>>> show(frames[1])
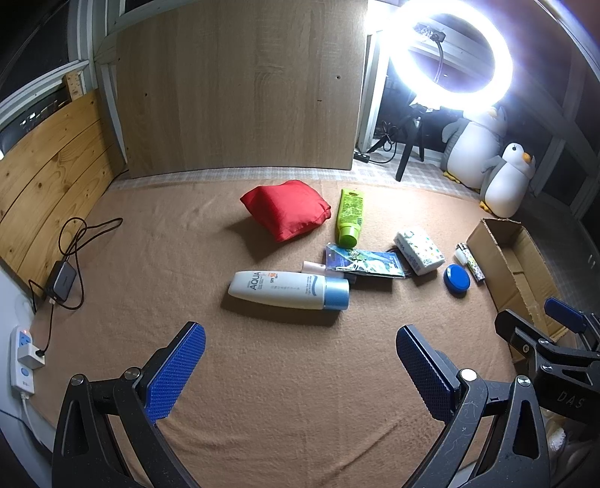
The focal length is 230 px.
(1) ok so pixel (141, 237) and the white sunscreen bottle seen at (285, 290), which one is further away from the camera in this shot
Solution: As for pixel (141, 237) and the white sunscreen bottle seen at (285, 290), the farther away is pixel (141, 237).
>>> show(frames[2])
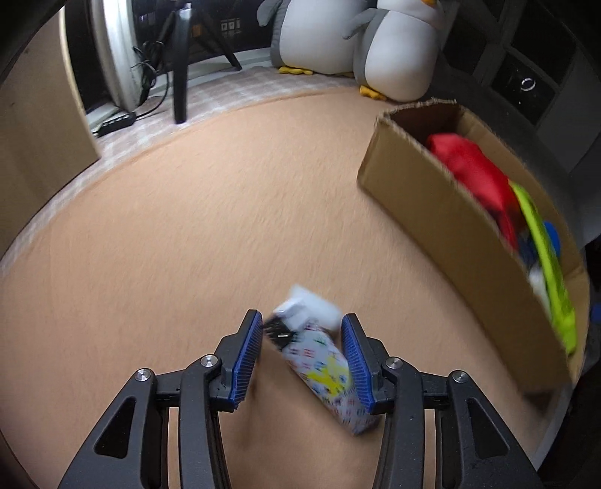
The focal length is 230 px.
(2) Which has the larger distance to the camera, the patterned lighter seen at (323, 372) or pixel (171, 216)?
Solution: Between the patterned lighter seen at (323, 372) and pixel (171, 216), the one lying at greater depth is pixel (171, 216).
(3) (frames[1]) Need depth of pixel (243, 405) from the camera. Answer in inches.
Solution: Pixel (243, 405) appears at a camera distance of 8.1 inches.
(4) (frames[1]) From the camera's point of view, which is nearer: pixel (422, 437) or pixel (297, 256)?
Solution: Between pixel (297, 256) and pixel (422, 437), the nearer to the camera turns out to be pixel (422, 437).
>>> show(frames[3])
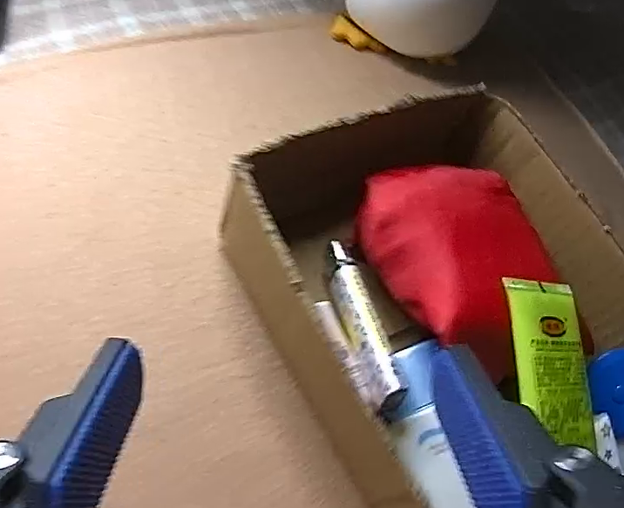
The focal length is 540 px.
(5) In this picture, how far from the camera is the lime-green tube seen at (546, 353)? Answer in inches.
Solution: The camera sees the lime-green tube seen at (546, 353) at a depth of 8.7 inches.
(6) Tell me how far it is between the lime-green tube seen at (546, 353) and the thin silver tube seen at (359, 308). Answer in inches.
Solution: The direct distance between the lime-green tube seen at (546, 353) and the thin silver tube seen at (359, 308) works out to 3.4 inches.
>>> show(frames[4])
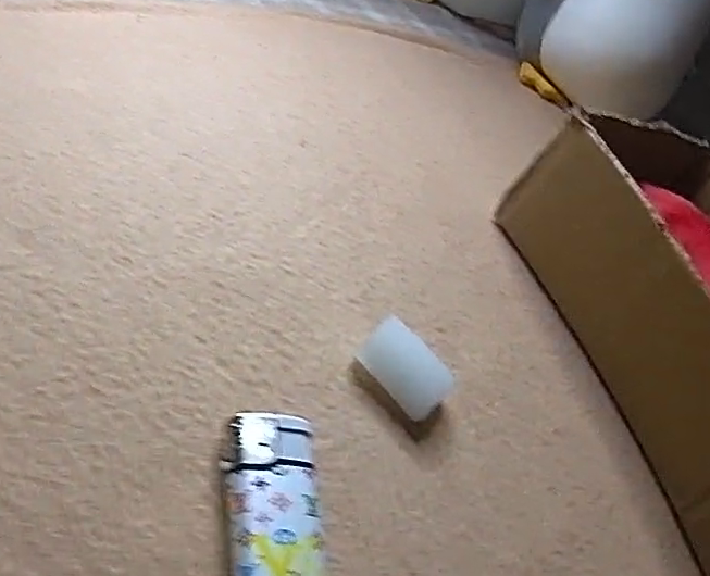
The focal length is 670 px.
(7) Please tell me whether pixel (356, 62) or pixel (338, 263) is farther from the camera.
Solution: Of pixel (356, 62) and pixel (338, 263), the camera is farther from pixel (356, 62).
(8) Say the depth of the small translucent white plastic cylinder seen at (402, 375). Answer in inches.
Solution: The distance from the camera to the small translucent white plastic cylinder seen at (402, 375) is 8.0 inches.
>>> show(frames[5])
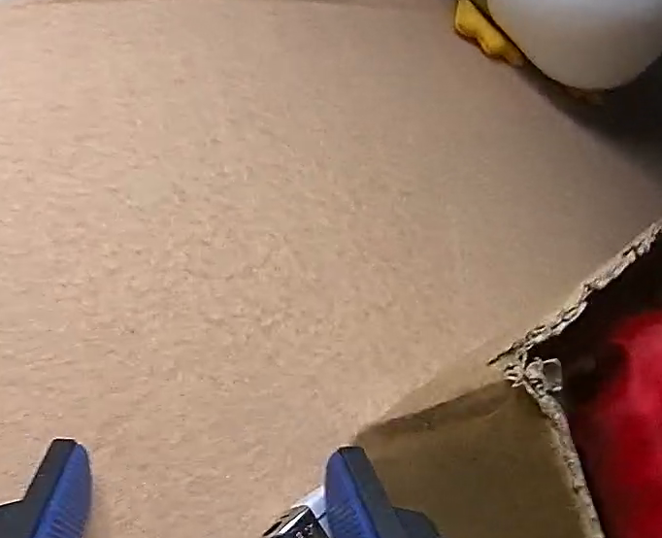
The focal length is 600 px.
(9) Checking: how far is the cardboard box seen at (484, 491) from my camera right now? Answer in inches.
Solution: The cardboard box seen at (484, 491) has a depth from the camera of 4.5 inches.
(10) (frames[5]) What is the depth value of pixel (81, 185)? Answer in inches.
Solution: Pixel (81, 185) sits 5.8 inches from the camera.
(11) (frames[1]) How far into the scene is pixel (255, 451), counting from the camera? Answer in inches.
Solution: The camera's distance to pixel (255, 451) comes out to 6.8 inches.
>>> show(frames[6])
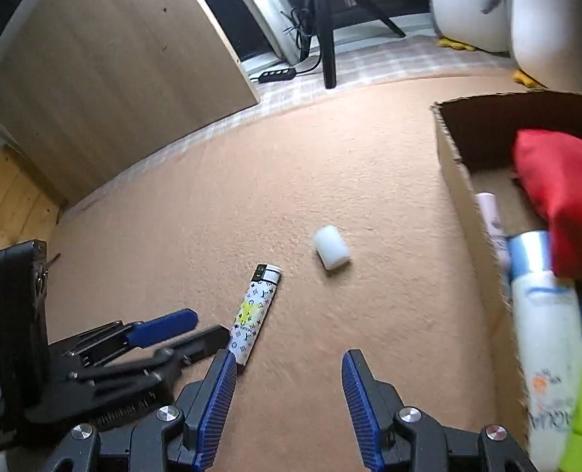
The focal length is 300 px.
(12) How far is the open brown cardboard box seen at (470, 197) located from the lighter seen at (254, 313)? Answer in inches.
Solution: The direct distance between the open brown cardboard box seen at (470, 197) and the lighter seen at (254, 313) works out to 6.7 inches.
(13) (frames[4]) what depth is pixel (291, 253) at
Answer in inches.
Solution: Pixel (291, 253) appears at a camera distance of 9.0 inches.
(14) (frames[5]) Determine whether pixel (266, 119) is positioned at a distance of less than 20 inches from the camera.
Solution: Yes
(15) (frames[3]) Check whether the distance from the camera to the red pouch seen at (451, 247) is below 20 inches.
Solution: Yes
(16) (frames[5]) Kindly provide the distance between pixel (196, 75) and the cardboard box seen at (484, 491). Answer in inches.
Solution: Measured point to point, pixel (196, 75) and the cardboard box seen at (484, 491) are 5.8 inches apart.
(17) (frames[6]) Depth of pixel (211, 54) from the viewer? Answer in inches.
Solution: The camera's distance to pixel (211, 54) comes out to 14.6 inches.
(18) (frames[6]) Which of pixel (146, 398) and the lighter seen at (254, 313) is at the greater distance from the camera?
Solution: Between pixel (146, 398) and the lighter seen at (254, 313), the greater distance from the camera belongs to the lighter seen at (254, 313).
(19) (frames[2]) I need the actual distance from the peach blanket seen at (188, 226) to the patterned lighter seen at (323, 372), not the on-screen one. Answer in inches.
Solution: In the real scene, the peach blanket seen at (188, 226) and the patterned lighter seen at (323, 372) are separated by 5.1 inches, point to point.
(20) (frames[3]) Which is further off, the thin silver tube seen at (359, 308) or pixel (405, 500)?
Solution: From the camera's viewpoint, the farther of the thin silver tube seen at (359, 308) and pixel (405, 500) is the thin silver tube seen at (359, 308).
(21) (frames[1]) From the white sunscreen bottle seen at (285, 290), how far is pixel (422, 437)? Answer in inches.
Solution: distance from the white sunscreen bottle seen at (285, 290) to pixel (422, 437) is roughly 9.8 inches
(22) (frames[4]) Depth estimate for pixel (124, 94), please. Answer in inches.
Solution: Seen from the camera, pixel (124, 94) lies at a depth of 9.9 inches.
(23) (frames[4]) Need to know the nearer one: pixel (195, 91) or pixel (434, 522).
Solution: From the camera's viewpoint, the closer of pixel (195, 91) and pixel (434, 522) is pixel (434, 522).
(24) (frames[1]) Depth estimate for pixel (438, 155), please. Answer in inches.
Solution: Relative to the camera, pixel (438, 155) sits at a depth of 23.1 inches.
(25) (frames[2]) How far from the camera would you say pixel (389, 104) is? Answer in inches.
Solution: From where the picture was taken, pixel (389, 104) is about 10.6 inches away.
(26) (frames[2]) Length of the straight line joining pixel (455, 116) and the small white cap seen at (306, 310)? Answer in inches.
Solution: The segment joining pixel (455, 116) and the small white cap seen at (306, 310) has a length of 10.6 inches.
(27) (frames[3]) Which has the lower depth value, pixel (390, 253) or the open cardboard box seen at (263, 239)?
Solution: Looking at pixel (390, 253) and the open cardboard box seen at (263, 239), the camera sits closer to the open cardboard box seen at (263, 239).
